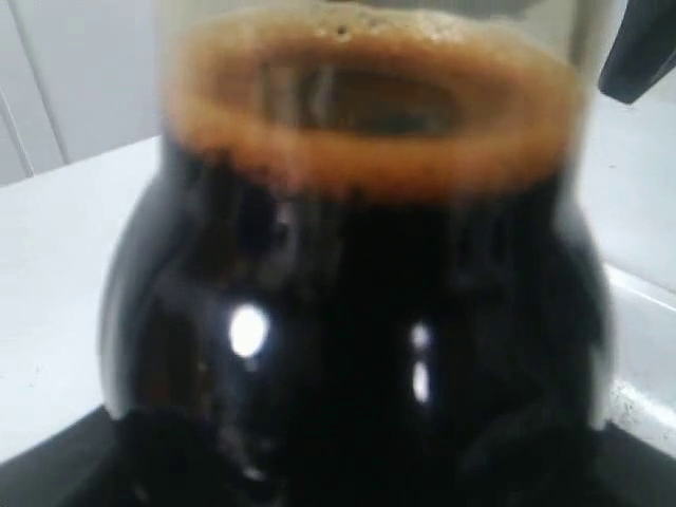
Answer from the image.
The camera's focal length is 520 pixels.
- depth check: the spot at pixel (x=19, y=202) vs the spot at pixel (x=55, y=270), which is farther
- The spot at pixel (x=19, y=202).
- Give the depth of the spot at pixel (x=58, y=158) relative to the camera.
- 94.2 centimeters.
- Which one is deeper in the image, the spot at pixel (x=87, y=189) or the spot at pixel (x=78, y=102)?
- The spot at pixel (x=78, y=102).
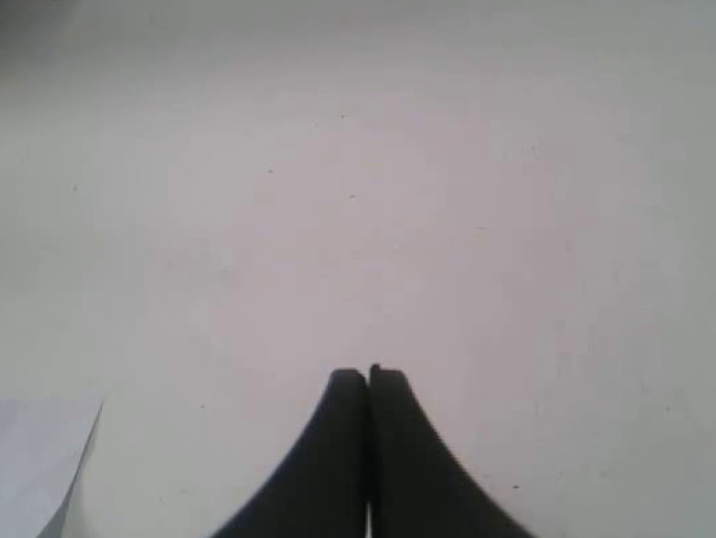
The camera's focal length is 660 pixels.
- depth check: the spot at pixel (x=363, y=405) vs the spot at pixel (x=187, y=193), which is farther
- The spot at pixel (x=187, y=193).
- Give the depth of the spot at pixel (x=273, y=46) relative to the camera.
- 50.8 centimeters.
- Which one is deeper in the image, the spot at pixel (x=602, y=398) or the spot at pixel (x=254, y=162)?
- The spot at pixel (x=254, y=162).
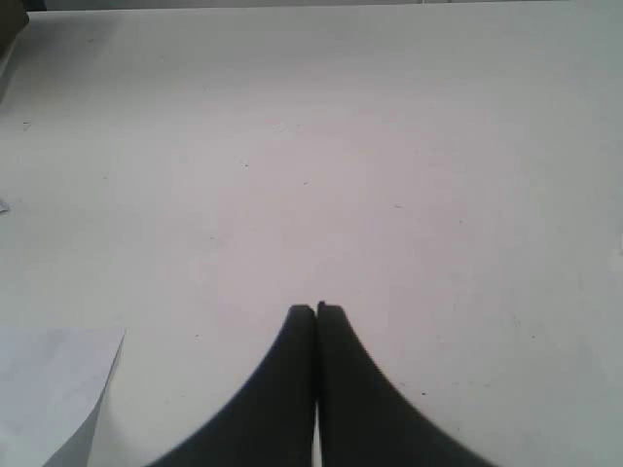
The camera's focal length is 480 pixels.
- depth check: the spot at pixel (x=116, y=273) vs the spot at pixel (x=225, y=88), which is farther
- The spot at pixel (x=225, y=88).
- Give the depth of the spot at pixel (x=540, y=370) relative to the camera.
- 25.8 centimeters.
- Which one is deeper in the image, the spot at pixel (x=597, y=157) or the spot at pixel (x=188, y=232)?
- The spot at pixel (x=597, y=157).
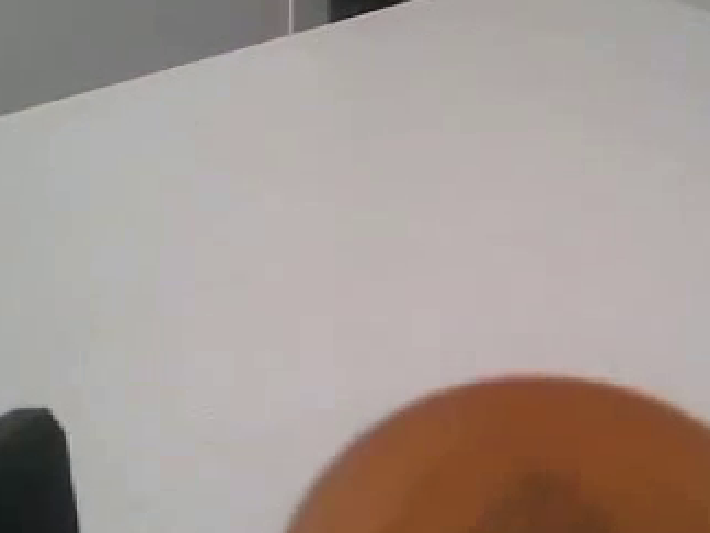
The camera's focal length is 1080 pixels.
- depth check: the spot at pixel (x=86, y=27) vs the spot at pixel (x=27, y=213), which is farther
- The spot at pixel (x=86, y=27).
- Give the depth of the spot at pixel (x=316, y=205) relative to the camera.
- 58.3 centimeters.
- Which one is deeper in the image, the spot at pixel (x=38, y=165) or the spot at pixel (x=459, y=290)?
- The spot at pixel (x=38, y=165).
